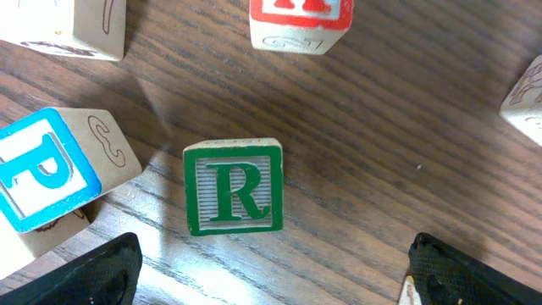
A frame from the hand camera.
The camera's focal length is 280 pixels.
If the image is rotated 180 degrees, which side of the white cube seen at (69, 28) does the block seen at (232, 166) end up on: left or right?
A) right
B) left
-> B)
If this shot were printed on clear film and looked at from the front, would the white cube seen at (69, 28) appear on the left or right of the block seen at (232, 166)?
A) left
B) right
-> A)
